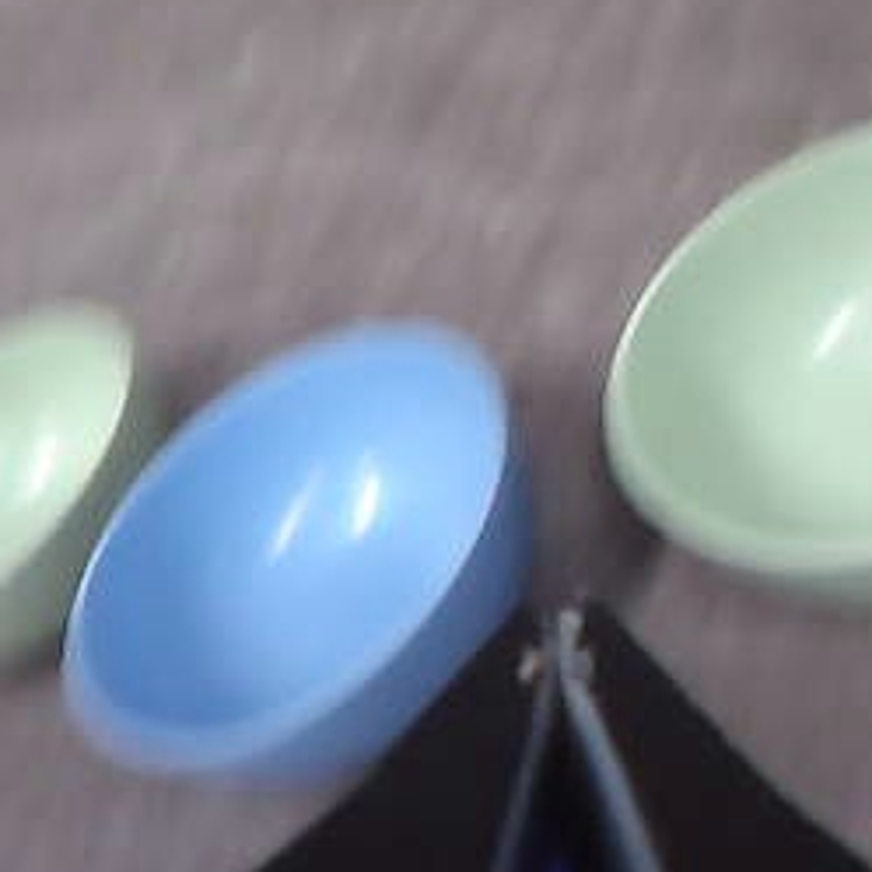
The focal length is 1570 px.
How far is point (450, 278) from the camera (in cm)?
55.5
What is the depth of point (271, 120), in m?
0.703
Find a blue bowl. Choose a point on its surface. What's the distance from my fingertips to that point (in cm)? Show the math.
Where the fingertips would meet: pixel (558, 642), depth ~ 13.4 cm
Blue bowl: pixel (316, 551), depth ~ 47.4 cm
Ahead = object depth - fingertip depth = 47.4 - 13.4 = 34.0 cm
Right of the fingertips ~ -7.3 cm
Down from the fingertips ~ 3.8 cm
Total distance = sqrt(ahead**2 + right**2 + down**2) = sqrt(34.0**2 + (-7.3)**2 + 3.8**2) = 35.0 cm
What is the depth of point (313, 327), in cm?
57.6
